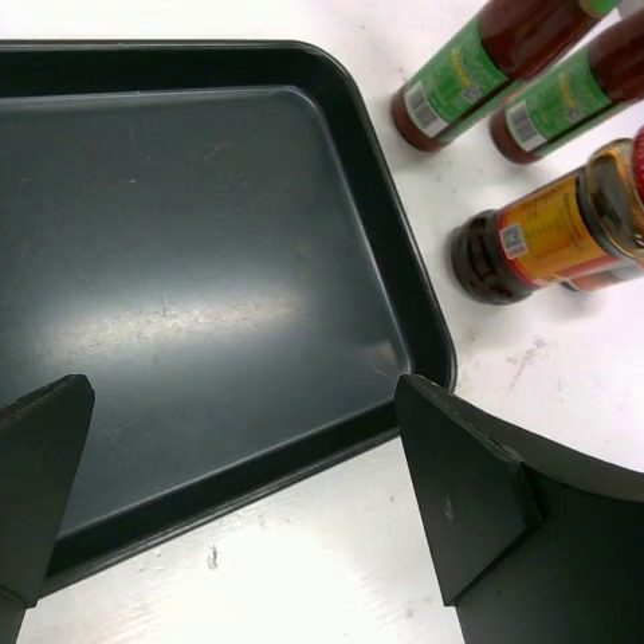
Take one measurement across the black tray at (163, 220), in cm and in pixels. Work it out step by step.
Real size: about 24.7 cm
Edge pixels: (146, 43), (146, 546)
Apparent size = 546 - 43 = 503 px
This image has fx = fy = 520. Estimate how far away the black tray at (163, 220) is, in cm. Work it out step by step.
Depth = focal length * real size / apparent size = 520 * 24.7 / 503 = 25.5 cm
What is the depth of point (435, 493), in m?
0.118
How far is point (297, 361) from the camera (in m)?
0.293
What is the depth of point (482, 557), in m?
0.095
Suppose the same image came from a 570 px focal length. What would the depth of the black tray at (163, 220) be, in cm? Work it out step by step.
Depth = focal length * real size / apparent size = 570 * 24.7 / 503 = 28.0 cm
